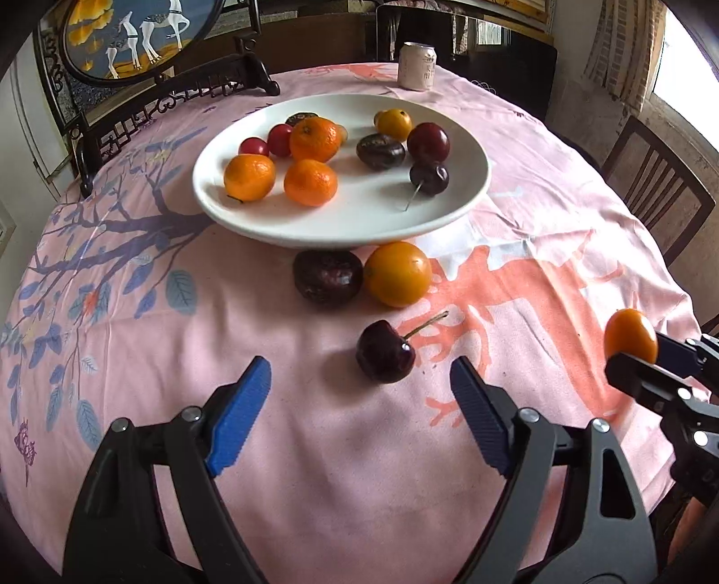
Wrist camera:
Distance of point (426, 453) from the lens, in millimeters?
114 millimeters
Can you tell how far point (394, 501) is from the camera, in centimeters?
10.0 centimeters
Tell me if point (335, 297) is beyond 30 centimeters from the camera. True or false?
false
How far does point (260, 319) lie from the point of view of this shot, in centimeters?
15.3 centimeters
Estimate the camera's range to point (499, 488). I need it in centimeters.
9.9 centimeters
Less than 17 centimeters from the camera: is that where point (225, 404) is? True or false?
true
